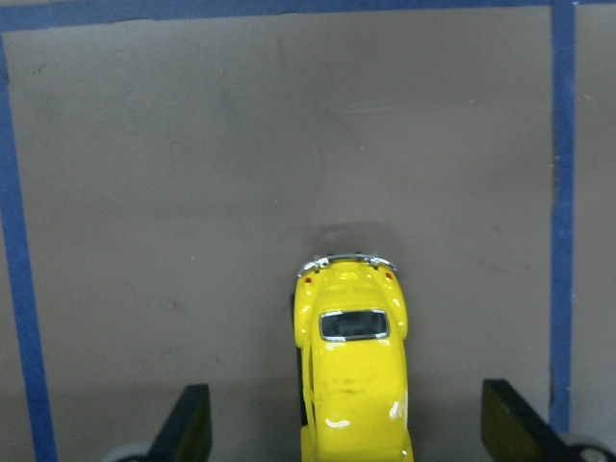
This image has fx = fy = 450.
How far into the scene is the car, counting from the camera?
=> 0.163 m.
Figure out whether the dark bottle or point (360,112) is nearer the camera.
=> This image doesn't seem to have a dark bottle in it.
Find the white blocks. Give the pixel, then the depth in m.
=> I don't see any white blocks in this image.
